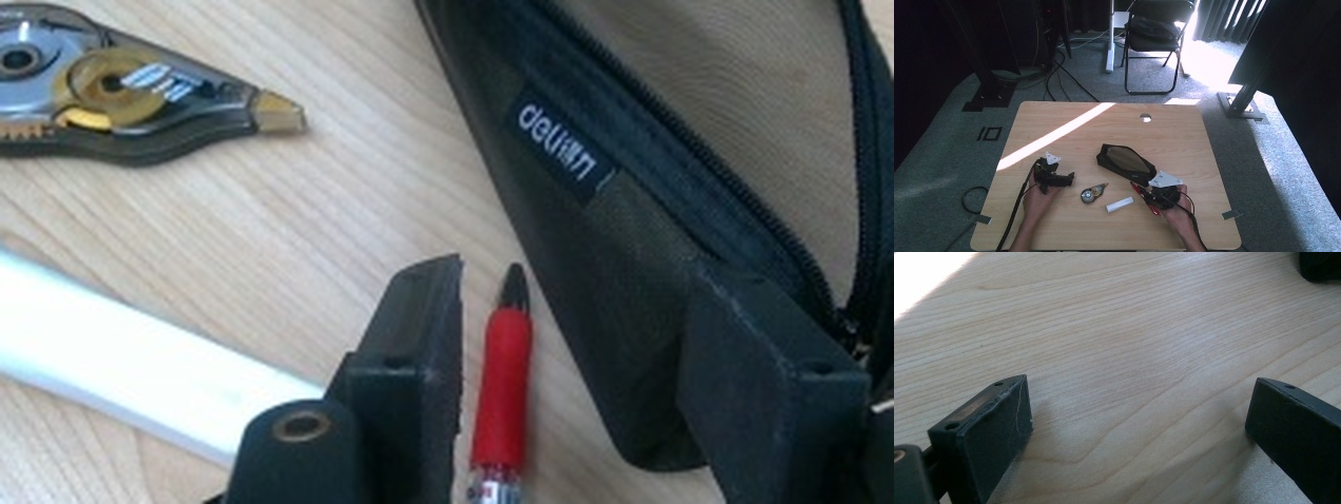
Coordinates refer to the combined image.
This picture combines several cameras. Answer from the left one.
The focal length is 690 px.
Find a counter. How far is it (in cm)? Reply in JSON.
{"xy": [312, 223], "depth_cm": 18.6}
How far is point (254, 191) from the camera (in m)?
0.190
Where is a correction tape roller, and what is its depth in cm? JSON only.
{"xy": [90, 83], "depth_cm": 18.8}
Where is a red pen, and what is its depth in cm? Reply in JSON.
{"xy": [502, 382], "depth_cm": 15.8}
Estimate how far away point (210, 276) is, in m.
0.174
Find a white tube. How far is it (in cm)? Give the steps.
Pixel: (90, 346)
Endpoints: (84, 403), (123, 306)
Apparent size = √((123 - 84)² + (403 - 306)²) = 105 px
Actual size ≈ 2.1 cm
Depth = focal length × actual size / apparent size = 690 × 2.1 / 105 = 13.8 cm
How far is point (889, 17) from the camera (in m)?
0.270
